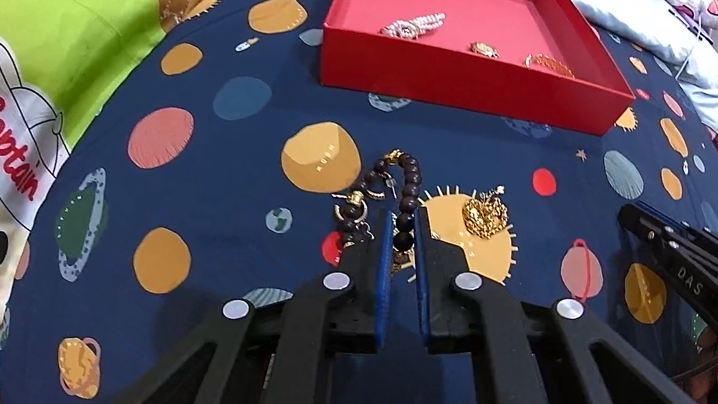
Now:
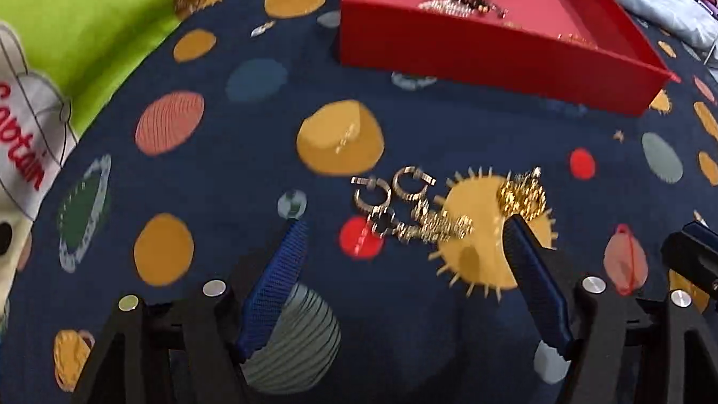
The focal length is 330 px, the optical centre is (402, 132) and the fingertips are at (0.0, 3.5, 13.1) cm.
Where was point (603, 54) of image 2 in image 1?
[568, 79]
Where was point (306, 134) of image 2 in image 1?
[290, 152]
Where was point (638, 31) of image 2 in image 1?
[606, 52]
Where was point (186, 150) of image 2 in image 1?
[178, 164]
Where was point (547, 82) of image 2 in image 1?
[514, 104]
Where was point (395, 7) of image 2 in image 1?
[373, 34]
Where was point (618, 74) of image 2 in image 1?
[583, 96]
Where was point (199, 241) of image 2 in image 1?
[194, 253]
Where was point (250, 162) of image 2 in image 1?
[238, 179]
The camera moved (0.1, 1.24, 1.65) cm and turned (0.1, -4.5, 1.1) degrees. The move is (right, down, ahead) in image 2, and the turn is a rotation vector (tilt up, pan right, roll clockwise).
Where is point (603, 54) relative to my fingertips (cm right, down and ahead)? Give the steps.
Match in image 1: (568, 79)
Lens distortion: too large to triangulate
Depth ≈ 17.9 cm
Right of the camera ≈ 12.9 cm
Down from the camera ≈ -5.0 cm
From the fingertips = (right, down, depth) - fingertips = (12.9, -5.0, 17.9) - (0.0, 3.5, 13.1) = (12.9, -8.5, 4.8) cm
Between the fingers? no
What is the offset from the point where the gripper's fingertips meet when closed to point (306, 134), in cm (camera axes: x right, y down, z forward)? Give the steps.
Match in image 1: (290, 152)
Lens distortion: too large to triangulate
Depth ≈ 17.0 cm
Right of the camera ≈ -5.1 cm
Down from the camera ≈ 0.1 cm
From the fingertips = (right, down, depth) - fingertips = (-5.1, 0.1, 17.0) - (0.0, 3.5, 13.1) = (-5.1, -3.4, 3.9) cm
Between the fingers? no
